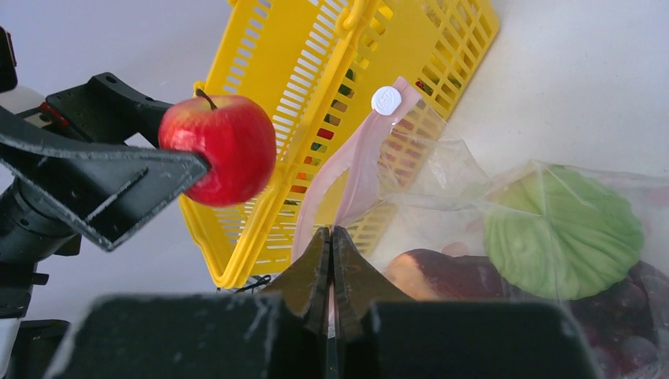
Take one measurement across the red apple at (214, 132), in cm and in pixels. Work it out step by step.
Actual size: about 7.4 cm
Edges: (196, 97), (249, 199)
Size in pixels = sqrt((249 - 196)^2 + (199 - 97)^2) = 115 px
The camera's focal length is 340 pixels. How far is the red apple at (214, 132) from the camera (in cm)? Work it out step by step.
Depth = focal length * actual size / size in pixels = 340 * 7.4 / 115 = 21.9 cm
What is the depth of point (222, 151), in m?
0.200
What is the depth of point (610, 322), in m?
0.287
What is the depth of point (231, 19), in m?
0.507
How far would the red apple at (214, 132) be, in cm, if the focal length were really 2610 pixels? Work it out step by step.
Depth = focal length * actual size / size in pixels = 2610 * 7.4 / 115 = 167.9 cm
